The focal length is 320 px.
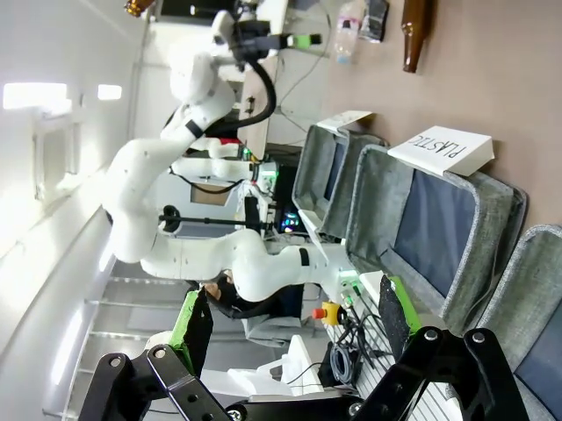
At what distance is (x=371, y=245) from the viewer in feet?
1.813

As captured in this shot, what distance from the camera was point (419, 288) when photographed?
0.444m

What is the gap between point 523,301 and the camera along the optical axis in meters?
0.235
